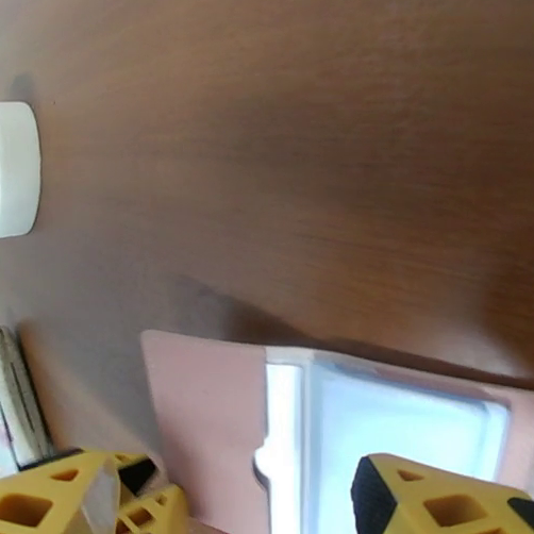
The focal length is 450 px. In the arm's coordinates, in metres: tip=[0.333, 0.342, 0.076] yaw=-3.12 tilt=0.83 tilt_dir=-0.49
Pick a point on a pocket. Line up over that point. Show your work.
Pocket: pixel (387, 420)
Going straight down, the gripper lands at: (384, 385)
Error right in the picture: about 0.003 m
Error up in the picture: about -0.012 m
Picture right, in the arm's axes = (cos(yaw), sin(yaw)) = (cos(-3.12), sin(-3.12)) = (-1.000, -0.022)
Picture up, in the arm's axes = (-sin(yaw), cos(yaw)) = (0.022, -1.000)
Move = error right * picture right + error up * picture up = 0.003 * (-1.000, -0.022) + (-0.012) * (0.022, -1.000) = (-0.003, 0.012) m
New position = tip + move = (0.333, 0.342) + (-0.003, 0.012) = (0.330, 0.354) m
Distance to move = sqrt((-0.003)^2 + 0.012^2) = 0.012 m
Lined up before moving (within 0.02 m)? 0.012 < 0.02, so yes
